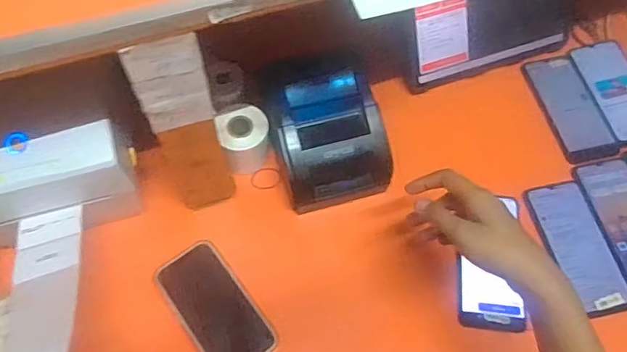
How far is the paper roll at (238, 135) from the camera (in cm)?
64.3
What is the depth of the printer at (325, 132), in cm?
61.9
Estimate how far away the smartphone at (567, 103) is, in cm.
72.4
